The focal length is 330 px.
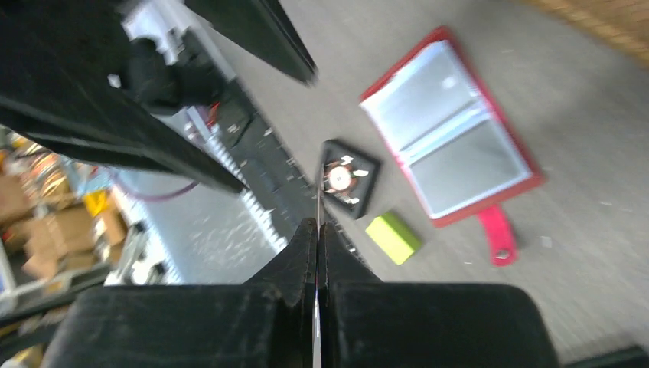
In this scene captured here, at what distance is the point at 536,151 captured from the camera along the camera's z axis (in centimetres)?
26.5

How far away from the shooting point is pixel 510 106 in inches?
10.61

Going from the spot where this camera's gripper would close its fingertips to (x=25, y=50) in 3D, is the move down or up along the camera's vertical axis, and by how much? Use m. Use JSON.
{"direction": "up", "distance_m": 0.052}

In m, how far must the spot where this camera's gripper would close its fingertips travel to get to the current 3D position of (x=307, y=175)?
0.285

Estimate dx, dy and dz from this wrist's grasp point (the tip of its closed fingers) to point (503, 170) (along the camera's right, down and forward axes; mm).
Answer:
(156, -29, 133)

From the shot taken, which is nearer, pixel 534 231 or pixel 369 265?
pixel 534 231

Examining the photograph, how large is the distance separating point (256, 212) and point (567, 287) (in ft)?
1.290

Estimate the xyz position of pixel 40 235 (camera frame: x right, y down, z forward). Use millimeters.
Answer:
(-2501, 441, 2860)

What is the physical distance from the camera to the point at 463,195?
30.9 cm

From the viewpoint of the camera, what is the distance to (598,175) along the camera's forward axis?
0.243 metres

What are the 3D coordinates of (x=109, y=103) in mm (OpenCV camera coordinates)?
(-67, -25, 101)

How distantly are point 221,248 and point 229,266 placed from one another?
0.035 meters

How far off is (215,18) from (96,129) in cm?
8.7

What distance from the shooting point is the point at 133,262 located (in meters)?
0.877

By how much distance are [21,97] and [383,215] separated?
12.03 inches

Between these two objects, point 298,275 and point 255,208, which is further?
point 255,208

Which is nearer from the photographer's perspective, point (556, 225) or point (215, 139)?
point (556, 225)

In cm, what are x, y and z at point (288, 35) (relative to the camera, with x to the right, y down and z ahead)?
(-1.7, -6.7, 14.8)

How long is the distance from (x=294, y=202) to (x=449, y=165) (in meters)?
0.221

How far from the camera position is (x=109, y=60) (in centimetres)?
14.5

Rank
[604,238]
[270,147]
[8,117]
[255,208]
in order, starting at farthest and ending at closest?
[255,208] > [270,147] > [604,238] > [8,117]

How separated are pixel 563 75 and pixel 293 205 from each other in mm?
329

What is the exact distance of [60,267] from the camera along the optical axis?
2811 mm

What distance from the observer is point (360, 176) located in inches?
14.47

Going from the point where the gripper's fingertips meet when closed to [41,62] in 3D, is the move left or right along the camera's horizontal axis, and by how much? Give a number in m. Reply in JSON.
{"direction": "left", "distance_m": 0.073}

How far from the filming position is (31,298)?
9.261 ft

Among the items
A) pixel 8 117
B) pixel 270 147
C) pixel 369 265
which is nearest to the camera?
pixel 8 117
